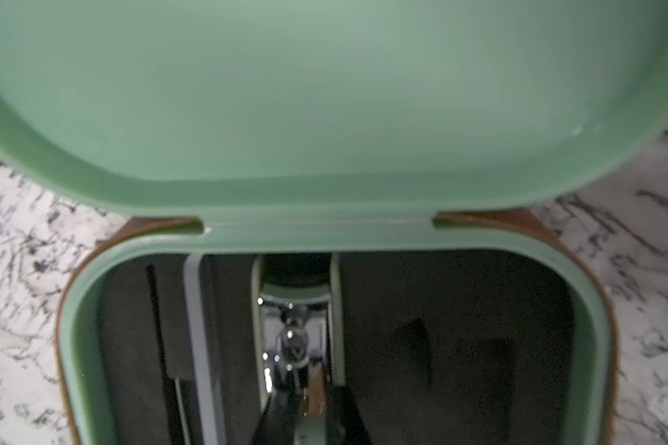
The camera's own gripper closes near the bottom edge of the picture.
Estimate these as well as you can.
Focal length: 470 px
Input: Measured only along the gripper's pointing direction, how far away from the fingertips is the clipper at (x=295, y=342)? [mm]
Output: 5
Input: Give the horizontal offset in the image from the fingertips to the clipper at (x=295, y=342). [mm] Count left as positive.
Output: 4
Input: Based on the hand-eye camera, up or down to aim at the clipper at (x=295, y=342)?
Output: up
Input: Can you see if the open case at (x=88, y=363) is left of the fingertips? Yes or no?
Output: yes
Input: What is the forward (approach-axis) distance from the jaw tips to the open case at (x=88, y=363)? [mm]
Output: 6
